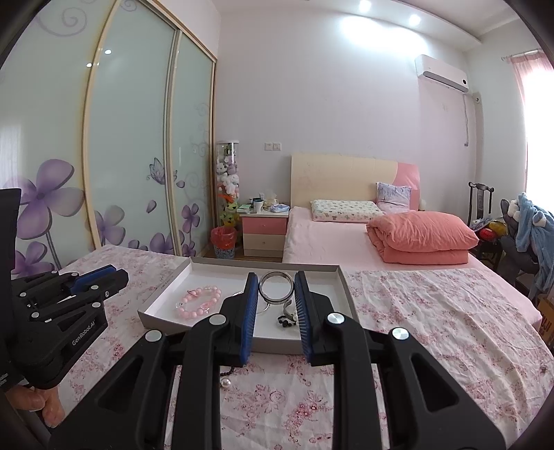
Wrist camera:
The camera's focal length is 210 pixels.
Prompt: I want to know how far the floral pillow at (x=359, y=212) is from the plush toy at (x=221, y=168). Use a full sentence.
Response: The plush toy at (x=221, y=168) lies at a distance from the floral pillow at (x=359, y=212) of about 139.8 cm.

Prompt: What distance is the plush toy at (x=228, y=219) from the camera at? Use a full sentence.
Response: Measured from the camera, the plush toy at (x=228, y=219) is 219.3 cm away.

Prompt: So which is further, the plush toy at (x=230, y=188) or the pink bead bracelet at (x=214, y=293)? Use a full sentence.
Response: Between the plush toy at (x=230, y=188) and the pink bead bracelet at (x=214, y=293), the one lying at greater depth is the plush toy.

